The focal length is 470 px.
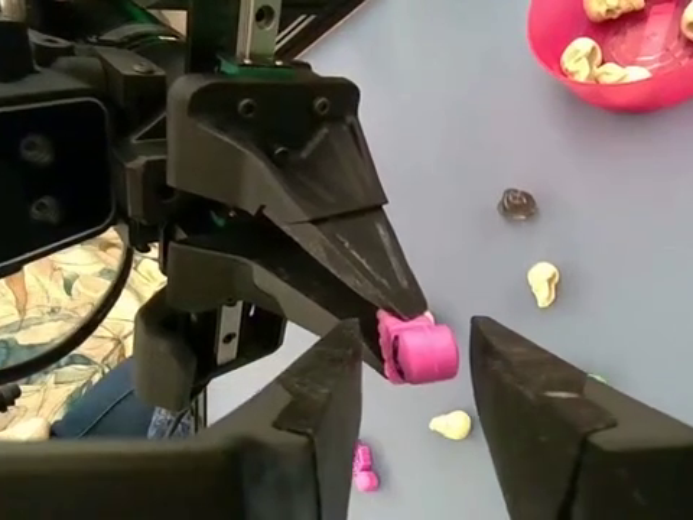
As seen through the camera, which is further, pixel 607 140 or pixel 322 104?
pixel 607 140

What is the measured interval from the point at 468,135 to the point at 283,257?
237mm

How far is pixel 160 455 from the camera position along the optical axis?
37 mm

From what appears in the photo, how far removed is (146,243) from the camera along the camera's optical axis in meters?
0.158

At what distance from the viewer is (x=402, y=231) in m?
0.348

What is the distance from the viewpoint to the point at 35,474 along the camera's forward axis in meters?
0.038

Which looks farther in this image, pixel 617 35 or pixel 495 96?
pixel 495 96

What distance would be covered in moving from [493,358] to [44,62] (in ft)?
0.475

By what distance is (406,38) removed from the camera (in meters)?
0.408

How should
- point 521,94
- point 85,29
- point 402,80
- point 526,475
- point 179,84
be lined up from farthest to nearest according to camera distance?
point 402,80, point 521,94, point 85,29, point 179,84, point 526,475

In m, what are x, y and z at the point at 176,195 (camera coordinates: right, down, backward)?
(-0.051, -0.020, -0.147)

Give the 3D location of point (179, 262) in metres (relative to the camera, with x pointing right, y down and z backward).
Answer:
(-0.051, 0.001, -0.147)

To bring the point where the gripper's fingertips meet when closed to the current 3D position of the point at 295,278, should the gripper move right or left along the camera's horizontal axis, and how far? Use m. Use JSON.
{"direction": "left", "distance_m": 0.031}

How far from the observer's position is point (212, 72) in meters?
0.137

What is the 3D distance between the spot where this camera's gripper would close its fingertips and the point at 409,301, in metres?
0.011

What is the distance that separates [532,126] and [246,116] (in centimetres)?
23.2

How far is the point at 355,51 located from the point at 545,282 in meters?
0.304

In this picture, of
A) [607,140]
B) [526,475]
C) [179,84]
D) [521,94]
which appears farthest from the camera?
[521,94]

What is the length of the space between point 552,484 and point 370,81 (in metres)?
0.408

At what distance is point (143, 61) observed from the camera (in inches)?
5.88

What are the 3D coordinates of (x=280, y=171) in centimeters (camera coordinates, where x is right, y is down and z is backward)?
(-1.7, -2.4, -12.7)

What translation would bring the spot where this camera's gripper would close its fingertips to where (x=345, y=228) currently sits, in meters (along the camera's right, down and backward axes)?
(-0.017, -0.027, -0.014)

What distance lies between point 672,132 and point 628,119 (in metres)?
0.025

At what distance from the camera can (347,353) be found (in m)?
0.083

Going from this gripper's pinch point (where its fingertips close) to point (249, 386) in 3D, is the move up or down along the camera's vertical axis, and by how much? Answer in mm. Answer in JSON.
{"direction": "down", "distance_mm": 89}

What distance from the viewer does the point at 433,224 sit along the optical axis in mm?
330

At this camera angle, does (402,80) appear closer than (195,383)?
No
